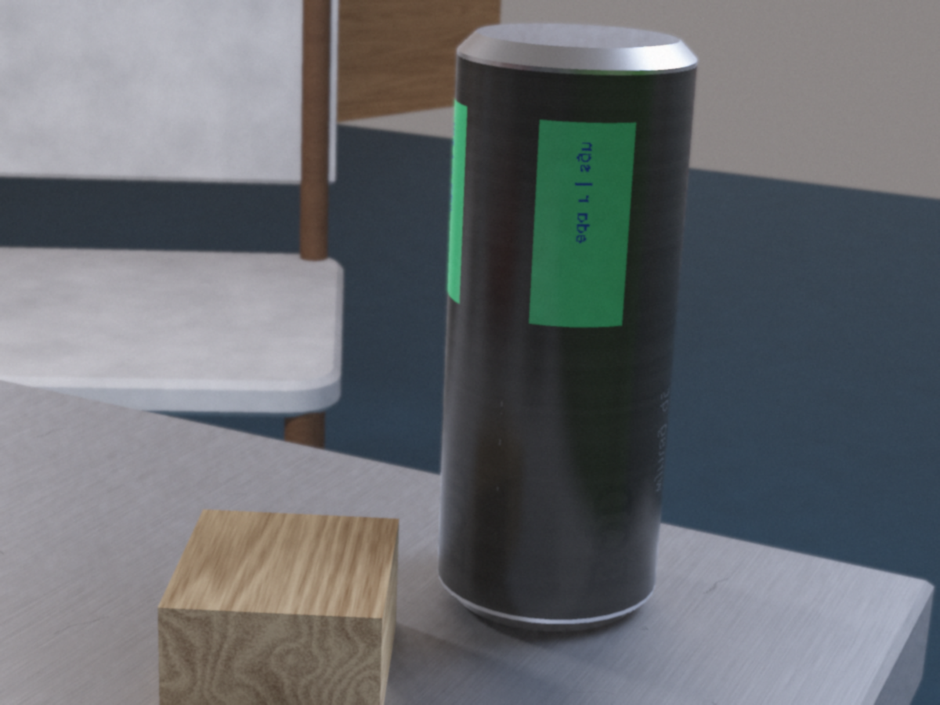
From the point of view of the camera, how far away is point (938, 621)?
6.504ft

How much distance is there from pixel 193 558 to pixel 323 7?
51.03 inches

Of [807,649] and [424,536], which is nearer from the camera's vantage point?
[807,649]

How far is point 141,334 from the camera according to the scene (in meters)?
1.402

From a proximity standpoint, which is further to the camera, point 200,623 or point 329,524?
point 329,524

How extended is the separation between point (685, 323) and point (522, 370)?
2.841 meters

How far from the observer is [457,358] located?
14.78 inches

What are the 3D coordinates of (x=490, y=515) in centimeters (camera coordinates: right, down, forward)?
(0.5, 3.7, 37.6)

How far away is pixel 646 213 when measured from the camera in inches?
14.00

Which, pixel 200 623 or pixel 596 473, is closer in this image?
pixel 200 623

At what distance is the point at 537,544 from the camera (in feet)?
1.225

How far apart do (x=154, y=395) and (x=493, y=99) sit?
3.203 ft

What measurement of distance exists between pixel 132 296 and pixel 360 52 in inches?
149.08

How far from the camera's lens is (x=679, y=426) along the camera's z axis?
260.9cm

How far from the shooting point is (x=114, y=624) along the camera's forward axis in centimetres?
37.9

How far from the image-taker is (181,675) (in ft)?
1.097

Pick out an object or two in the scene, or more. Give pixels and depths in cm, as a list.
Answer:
- block [280, 611]: 33.1 cm

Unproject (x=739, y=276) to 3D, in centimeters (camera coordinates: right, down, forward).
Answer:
(57.3, -16.1, 353.2)
